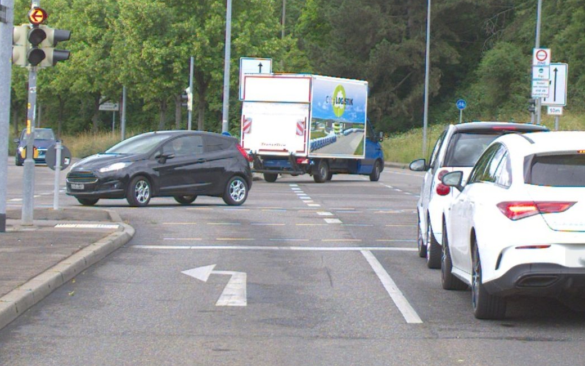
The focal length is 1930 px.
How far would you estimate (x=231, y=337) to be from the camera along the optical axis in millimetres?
13426

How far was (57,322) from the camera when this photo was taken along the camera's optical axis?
14.2m

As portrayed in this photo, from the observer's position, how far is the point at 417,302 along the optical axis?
638 inches

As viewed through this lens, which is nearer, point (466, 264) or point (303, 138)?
point (466, 264)

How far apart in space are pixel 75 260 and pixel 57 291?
312 centimetres

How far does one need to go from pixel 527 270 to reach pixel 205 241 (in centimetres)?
1111

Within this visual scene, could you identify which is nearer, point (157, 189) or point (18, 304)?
point (18, 304)

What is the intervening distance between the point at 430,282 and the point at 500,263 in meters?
4.04

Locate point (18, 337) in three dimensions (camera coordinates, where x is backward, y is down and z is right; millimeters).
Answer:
(-13177, 1048, -1866)

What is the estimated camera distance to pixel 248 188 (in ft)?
123

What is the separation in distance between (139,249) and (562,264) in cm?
986

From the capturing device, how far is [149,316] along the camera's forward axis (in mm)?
14886

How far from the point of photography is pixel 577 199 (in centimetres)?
1387

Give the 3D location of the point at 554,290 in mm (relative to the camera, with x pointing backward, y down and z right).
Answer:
(-13842, 762, 1883)

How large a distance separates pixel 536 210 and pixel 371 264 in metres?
6.71

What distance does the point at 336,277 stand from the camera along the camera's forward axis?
1885 cm

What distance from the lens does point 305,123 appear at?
191 feet

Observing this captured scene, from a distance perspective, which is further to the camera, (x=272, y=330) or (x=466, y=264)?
(x=466, y=264)

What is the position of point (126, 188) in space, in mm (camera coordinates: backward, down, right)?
(-36173, 98, -3122)

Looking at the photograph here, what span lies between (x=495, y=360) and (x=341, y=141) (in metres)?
47.6

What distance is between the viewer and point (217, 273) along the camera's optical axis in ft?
62.7

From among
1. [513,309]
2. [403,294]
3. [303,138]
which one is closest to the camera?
[513,309]

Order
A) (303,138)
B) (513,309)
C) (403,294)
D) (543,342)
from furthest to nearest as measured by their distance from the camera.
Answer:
(303,138) → (403,294) → (513,309) → (543,342)
